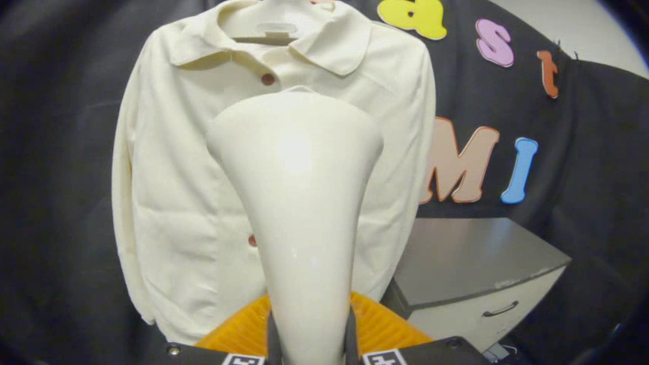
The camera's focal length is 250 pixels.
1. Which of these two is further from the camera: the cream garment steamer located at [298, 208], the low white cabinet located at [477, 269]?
That's the low white cabinet.
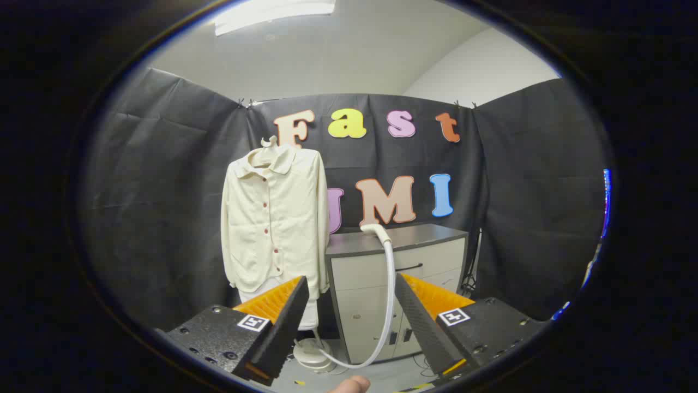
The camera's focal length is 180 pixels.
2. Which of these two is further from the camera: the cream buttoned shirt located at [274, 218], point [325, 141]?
That's point [325, 141].
